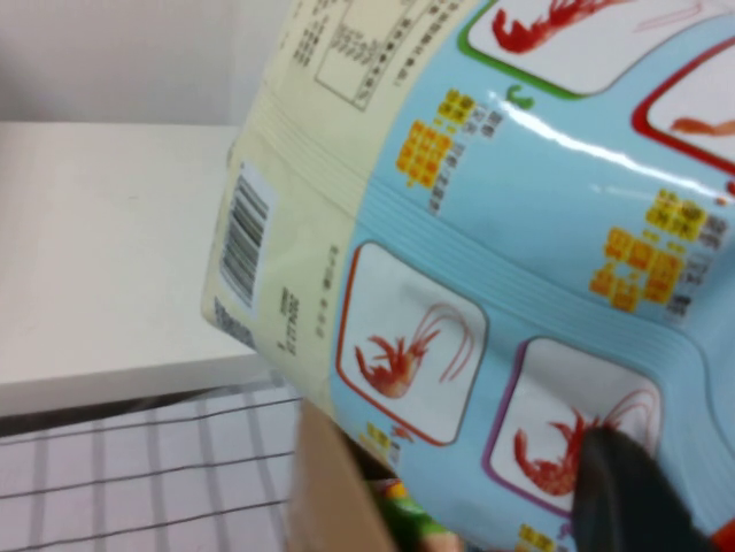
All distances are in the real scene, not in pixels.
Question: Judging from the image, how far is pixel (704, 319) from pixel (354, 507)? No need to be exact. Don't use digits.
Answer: Twenty-five centimetres.

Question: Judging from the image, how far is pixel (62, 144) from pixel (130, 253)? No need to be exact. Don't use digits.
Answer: Twenty-seven centimetres.

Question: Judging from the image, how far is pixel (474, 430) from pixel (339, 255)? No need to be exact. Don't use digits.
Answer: Five centimetres.

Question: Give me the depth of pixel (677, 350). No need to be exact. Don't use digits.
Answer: Twelve centimetres.

